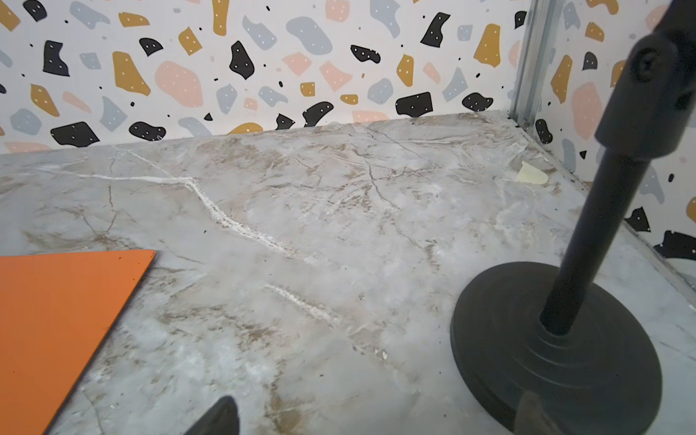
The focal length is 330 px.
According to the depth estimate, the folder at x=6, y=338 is 246mm from the camera.
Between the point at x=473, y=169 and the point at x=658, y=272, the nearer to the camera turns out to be the point at x=658, y=272.
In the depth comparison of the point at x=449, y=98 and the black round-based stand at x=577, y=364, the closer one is the black round-based stand at x=577, y=364.
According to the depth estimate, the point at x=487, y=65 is 473mm from the camera.
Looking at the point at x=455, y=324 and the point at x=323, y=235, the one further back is the point at x=323, y=235.
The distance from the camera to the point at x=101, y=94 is 492mm.
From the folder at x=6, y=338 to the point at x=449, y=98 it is 526mm.
